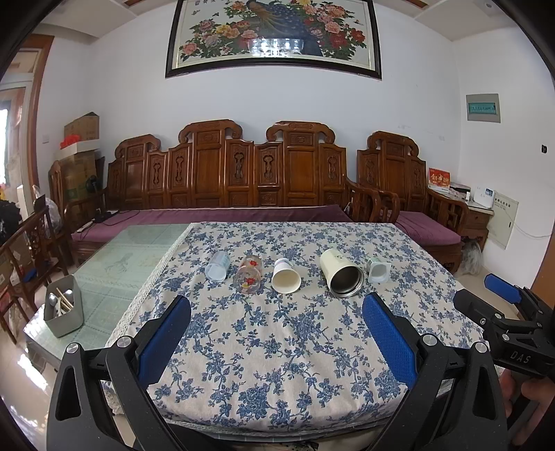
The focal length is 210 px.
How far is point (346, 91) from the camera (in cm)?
135.9
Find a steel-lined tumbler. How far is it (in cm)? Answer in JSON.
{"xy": [342, 277], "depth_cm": 51.9}
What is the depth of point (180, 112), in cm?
139.8
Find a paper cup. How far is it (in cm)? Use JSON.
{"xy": [285, 280], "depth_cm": 50.9}
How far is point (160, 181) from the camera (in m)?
1.52
